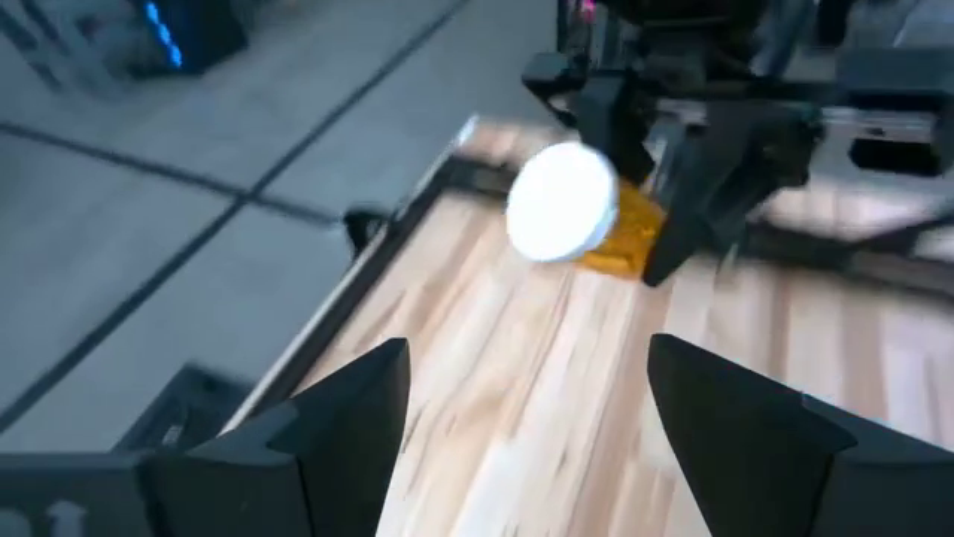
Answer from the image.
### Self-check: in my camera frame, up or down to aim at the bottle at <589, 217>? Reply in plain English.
Should be up.

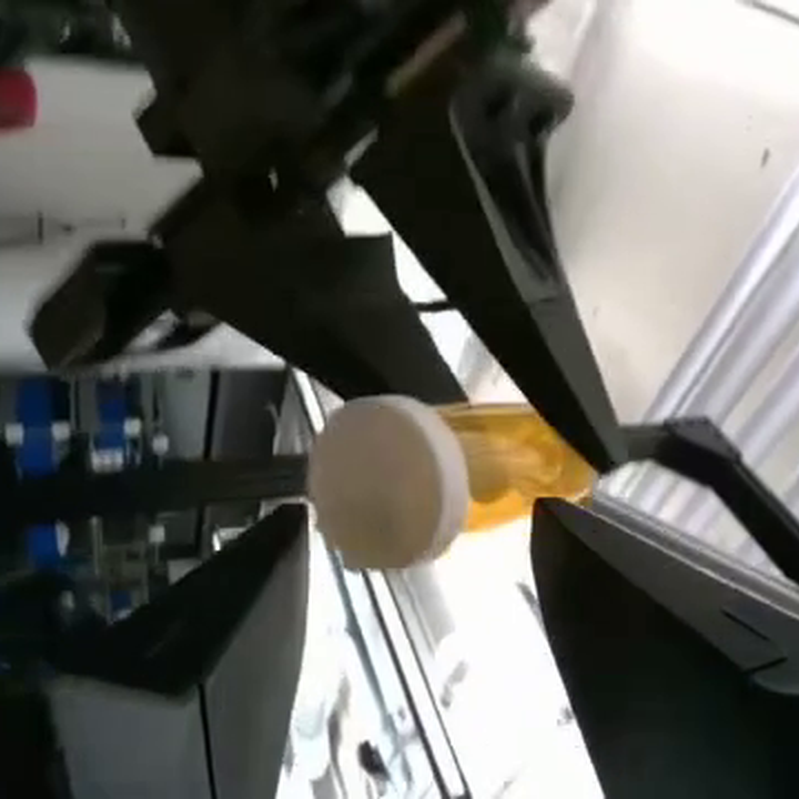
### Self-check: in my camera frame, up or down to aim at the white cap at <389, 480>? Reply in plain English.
Should be up.

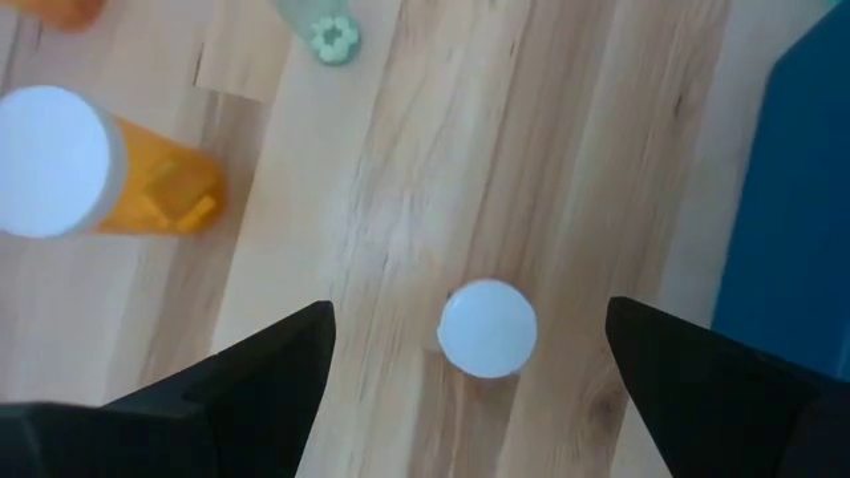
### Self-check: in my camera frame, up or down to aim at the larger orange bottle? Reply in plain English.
Should be up.

